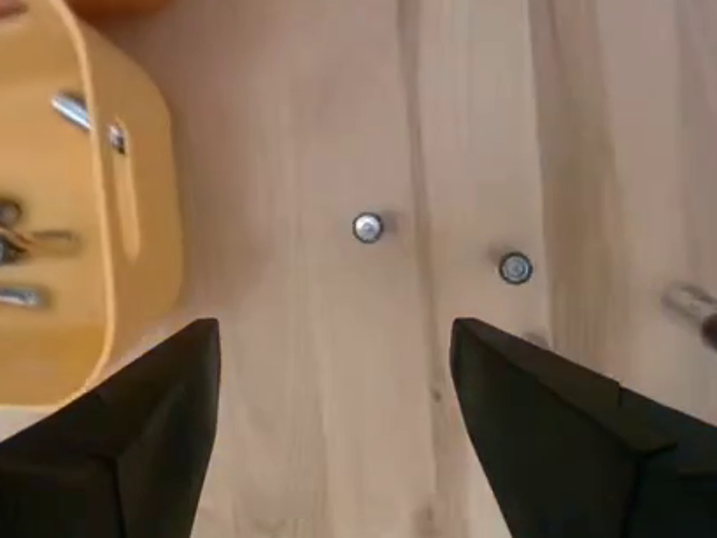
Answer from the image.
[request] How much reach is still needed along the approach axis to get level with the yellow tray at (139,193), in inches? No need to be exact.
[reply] 4 inches.
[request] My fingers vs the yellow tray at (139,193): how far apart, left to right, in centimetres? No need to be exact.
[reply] 7 centimetres left.
